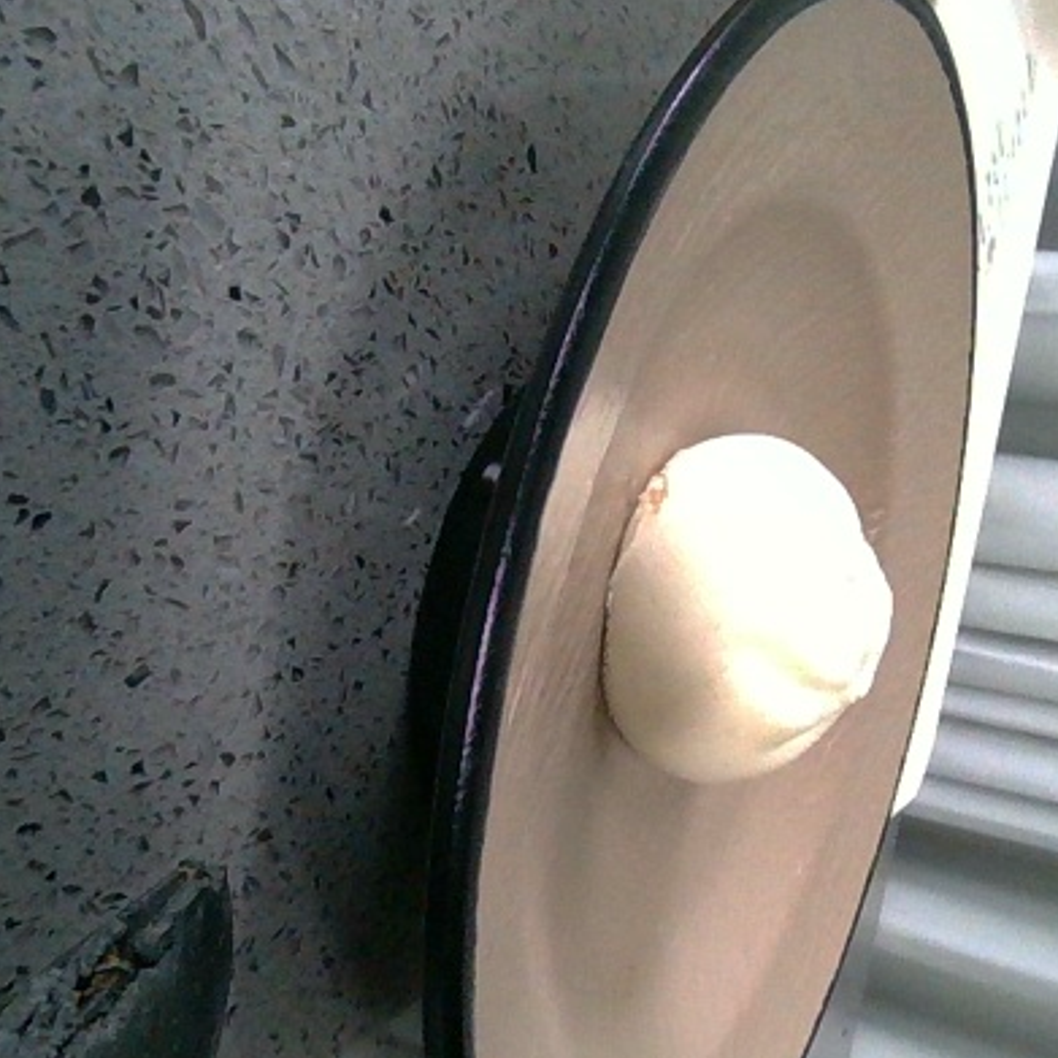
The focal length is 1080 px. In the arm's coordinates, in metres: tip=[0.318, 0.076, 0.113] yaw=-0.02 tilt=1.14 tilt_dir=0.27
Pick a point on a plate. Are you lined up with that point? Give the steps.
Plate: pixel (615, 983)
Spot straight below the gripper: (142, 781)
Offset right in the picture ≈ 0.085 m
Offset up in the picture ≈ -0.066 m
Picture right, in the arm's axes = (cos(yaw), sin(yaw)) = (cos(-0.02), sin(-0.02)) = (1.000, -0.020)
Picture up, in the arm's axes = (-sin(yaw), cos(yaw)) = (0.020, 1.000)
Move = offset right × picture right + offset up × picture up = 0.085 × (1.000, -0.020) + (-0.066) × (0.020, 1.000) = (0.084, -0.068) m
New position = tip + move = (0.318, 0.076) + (0.084, -0.068) = (0.402, 0.008) m
Length of the move = √(0.084² + (-0.068)²) = 0.108 m
Lined up (within 0.02 m)? 0.108 ≥ 0.02, so no
